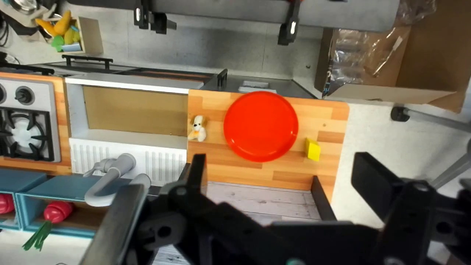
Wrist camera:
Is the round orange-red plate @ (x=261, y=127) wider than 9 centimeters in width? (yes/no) Yes.
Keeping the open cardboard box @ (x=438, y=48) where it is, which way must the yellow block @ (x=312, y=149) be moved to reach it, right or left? Right.
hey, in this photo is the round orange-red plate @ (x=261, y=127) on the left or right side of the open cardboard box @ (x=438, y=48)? Left.
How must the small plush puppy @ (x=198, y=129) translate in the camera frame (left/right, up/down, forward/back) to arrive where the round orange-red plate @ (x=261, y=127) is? Right 15.3 centimeters, then up 0.5 centimeters, then forward 4.5 centimeters.
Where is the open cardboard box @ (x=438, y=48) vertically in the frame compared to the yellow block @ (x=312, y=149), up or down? Up.
